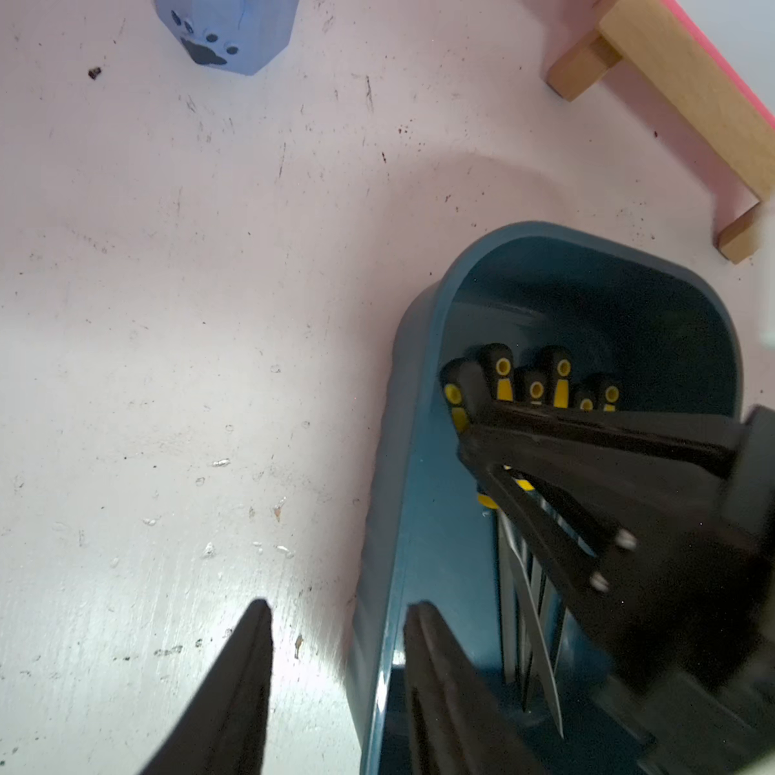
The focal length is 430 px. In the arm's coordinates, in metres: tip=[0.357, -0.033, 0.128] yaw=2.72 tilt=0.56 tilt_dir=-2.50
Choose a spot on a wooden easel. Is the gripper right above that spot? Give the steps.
Wooden easel: at (688, 88)
Going straight down, the gripper lands at: (267, 501)
Error right in the image ≈ 0.191 m
Error up in the image ≈ 0.180 m
Image right, in the arm's axes = (cos(yaw), sin(yaw)) = (cos(2.72), sin(2.72)) = (-0.912, 0.409)
Image up, in the arm's axes = (-sin(yaw), cos(yaw)) = (-0.409, -0.912)
Move = error right * image right + error up * image up = 0.191 * (-0.912, 0.409) + 0.180 * (-0.409, -0.912) = (-0.248, -0.086) m
Goal = tip + move = (0.357, -0.033) + (-0.248, -0.086) = (0.109, -0.119) m
Distance to move = sqrt((-0.248)^2 + (-0.086)^2) = 0.262 m
Lined up (within 0.02 m)? 0.262 >= 0.02, so no
